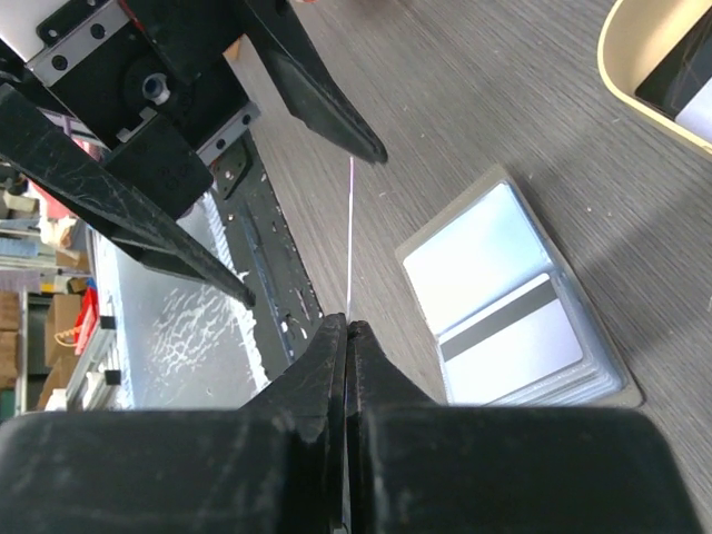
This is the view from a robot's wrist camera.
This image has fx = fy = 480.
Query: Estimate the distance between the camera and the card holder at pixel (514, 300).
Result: 28.1 cm
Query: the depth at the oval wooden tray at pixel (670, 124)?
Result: 20.8 cm
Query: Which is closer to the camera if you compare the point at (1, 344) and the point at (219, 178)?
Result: The point at (219, 178)
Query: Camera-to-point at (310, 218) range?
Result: 47.4 cm
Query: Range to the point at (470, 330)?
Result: 30.1 cm
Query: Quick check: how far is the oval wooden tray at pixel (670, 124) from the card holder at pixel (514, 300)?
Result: 11.9 cm
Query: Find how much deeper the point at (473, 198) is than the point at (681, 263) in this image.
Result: 7.3 cm
